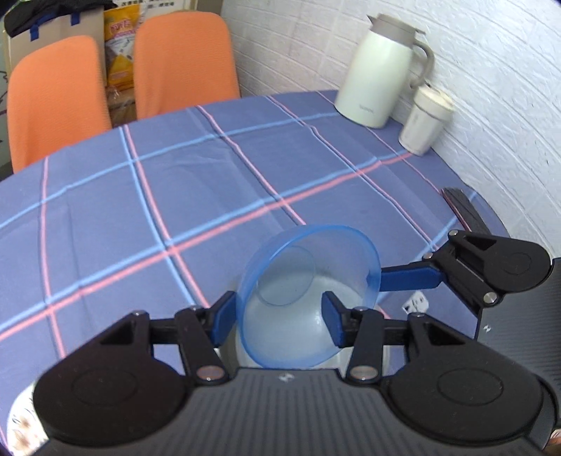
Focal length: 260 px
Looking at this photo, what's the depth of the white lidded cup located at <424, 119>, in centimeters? 42.8 centimeters
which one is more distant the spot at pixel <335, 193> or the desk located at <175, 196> the spot at pixel <335, 193>
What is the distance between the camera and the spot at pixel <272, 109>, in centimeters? 46.4 centimeters
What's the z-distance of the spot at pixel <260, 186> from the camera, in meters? 0.326 meters
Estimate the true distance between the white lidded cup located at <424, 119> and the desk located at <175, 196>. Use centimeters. 46.0 centimeters
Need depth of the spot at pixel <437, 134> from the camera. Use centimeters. 44.9 centimeters
